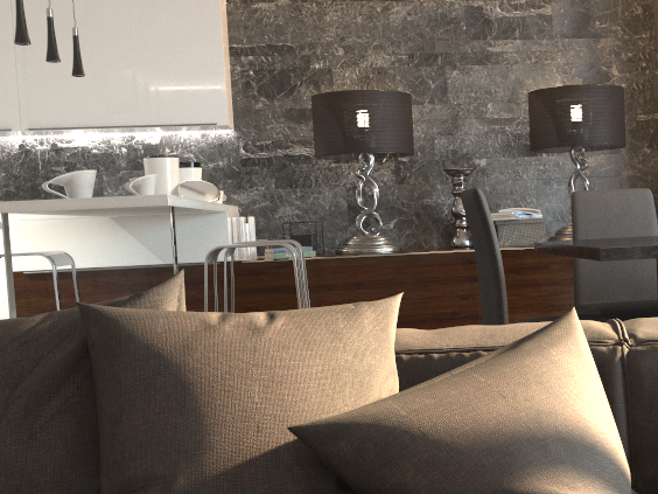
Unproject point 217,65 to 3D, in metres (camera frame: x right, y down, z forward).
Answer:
(-0.63, -1.05, 6.21)

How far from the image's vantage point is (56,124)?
623 centimetres

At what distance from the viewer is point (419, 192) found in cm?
657

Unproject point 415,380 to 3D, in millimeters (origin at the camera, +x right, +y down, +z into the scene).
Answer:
(137, 212, 1630)

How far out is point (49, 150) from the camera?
655 cm

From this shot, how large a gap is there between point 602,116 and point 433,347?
4.61 m

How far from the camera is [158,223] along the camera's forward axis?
19.3 ft

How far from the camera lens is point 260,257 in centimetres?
628

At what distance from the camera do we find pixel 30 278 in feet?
19.3

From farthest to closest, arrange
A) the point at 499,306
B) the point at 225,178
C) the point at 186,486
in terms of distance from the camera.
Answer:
the point at 225,178 > the point at 499,306 > the point at 186,486

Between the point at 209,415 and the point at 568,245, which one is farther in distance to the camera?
the point at 568,245

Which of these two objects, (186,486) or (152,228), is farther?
(152,228)

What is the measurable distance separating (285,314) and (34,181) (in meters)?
5.25

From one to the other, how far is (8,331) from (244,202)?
491cm

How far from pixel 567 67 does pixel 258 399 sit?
18.0 ft

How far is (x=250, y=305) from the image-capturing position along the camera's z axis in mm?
5885

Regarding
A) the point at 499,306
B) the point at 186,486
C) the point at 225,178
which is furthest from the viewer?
the point at 225,178

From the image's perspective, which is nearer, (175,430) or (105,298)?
(175,430)

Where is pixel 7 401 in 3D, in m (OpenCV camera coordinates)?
(-0.46, 0.23, 1.59)

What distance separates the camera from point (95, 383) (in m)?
1.58

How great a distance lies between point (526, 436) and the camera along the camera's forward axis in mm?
1340

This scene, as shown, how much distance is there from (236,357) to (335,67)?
5.20 meters

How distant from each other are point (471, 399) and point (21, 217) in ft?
15.9
